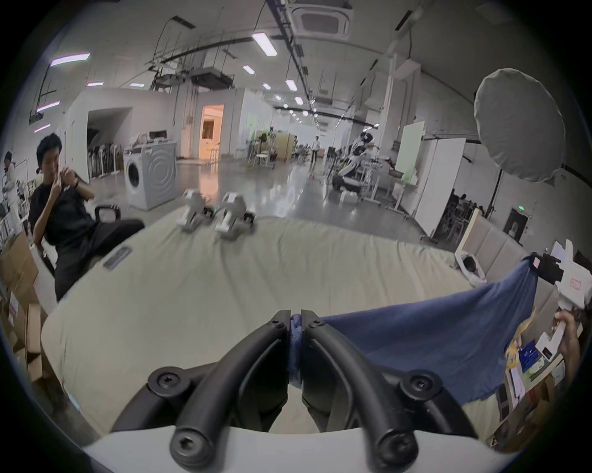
How far does pixel x=307, y=139 lie from the point of view of this shot (cm)?
Answer:
Close to 635 centimeters.
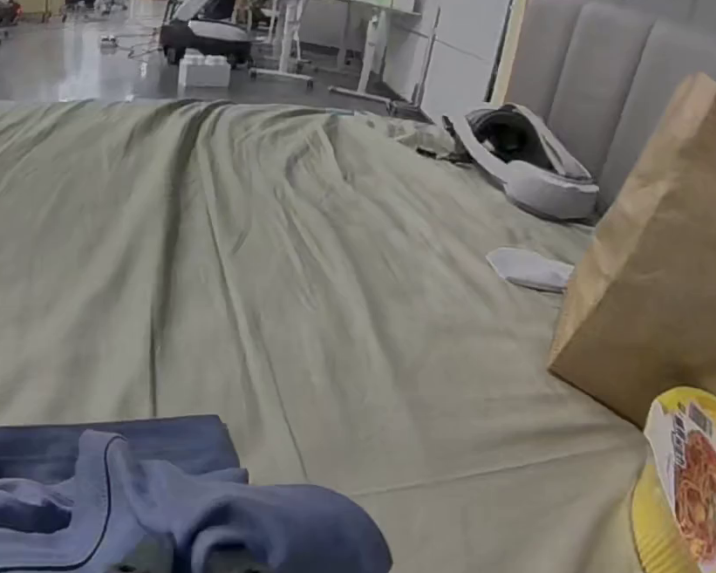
How far does pixel x=459, y=367 lie from the point of view of this shot (cm)?
Answer:
Close to 36 centimeters.
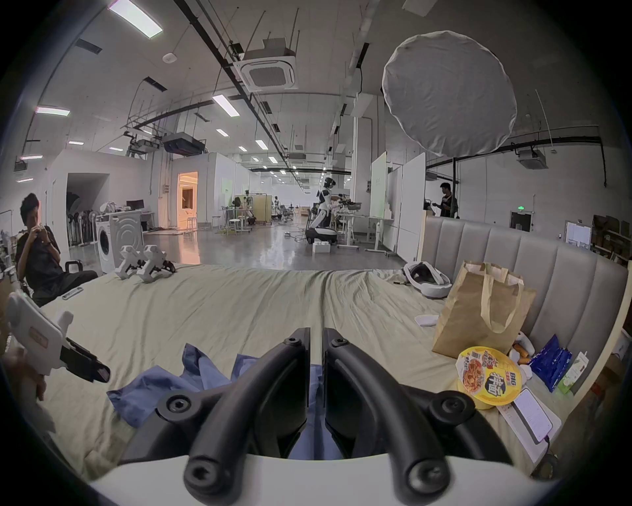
How far does pixel x=338, y=117 lie from the point of view of this shot (cm)?
Answer:
Close to 563 centimeters.
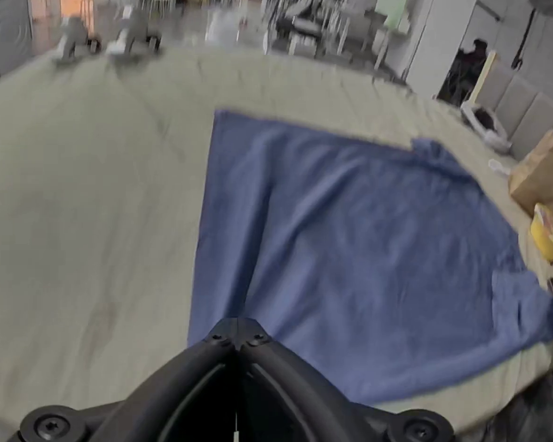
How far does pixel x=367, y=44 lie from the point of view of this shot (cm)?
Answer:
Close to 427 centimeters.
